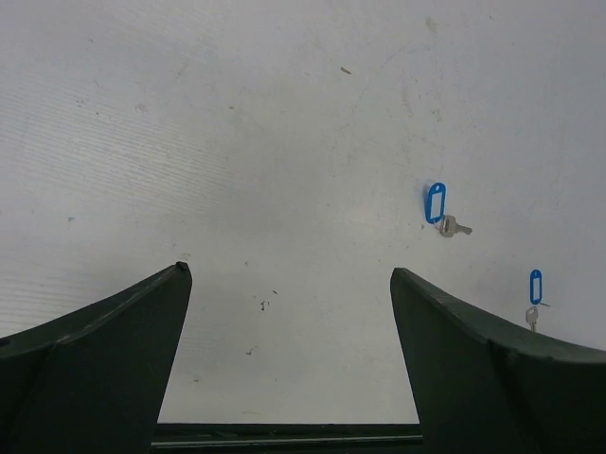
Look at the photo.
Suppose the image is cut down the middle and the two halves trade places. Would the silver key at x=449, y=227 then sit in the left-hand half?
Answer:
yes
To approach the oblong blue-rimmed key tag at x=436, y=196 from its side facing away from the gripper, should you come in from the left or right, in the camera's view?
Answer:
right
